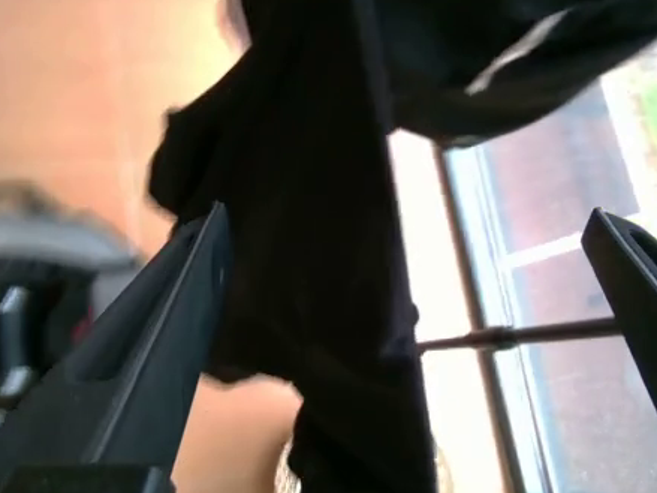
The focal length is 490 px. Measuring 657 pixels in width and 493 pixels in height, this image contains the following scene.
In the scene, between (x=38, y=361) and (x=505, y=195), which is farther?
(x=505, y=195)

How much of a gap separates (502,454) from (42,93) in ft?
5.312

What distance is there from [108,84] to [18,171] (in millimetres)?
309

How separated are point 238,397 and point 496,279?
0.864m

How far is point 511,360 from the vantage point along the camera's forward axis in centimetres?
147.0

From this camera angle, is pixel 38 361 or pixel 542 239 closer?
pixel 38 361

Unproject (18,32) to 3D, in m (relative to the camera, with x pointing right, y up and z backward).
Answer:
(-0.765, 0.532, -1.270)

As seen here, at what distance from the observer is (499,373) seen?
146.1cm

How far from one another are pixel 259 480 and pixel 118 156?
0.892 m

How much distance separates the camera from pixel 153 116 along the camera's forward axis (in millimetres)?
1327

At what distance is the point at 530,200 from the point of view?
1436 millimetres

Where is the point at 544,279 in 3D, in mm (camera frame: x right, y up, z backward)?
(672, -103, -1443)

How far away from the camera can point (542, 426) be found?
1.462m

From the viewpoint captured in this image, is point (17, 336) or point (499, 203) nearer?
point (17, 336)

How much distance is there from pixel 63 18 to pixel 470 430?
62.80 inches

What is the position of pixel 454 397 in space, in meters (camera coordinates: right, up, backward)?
(0.382, -0.455, -1.421)

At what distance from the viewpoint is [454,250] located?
1.515 meters

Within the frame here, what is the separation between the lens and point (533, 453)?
1.439 meters

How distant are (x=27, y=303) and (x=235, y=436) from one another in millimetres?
563

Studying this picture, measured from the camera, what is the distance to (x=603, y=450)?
4.292 ft

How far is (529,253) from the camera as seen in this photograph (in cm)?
147.2
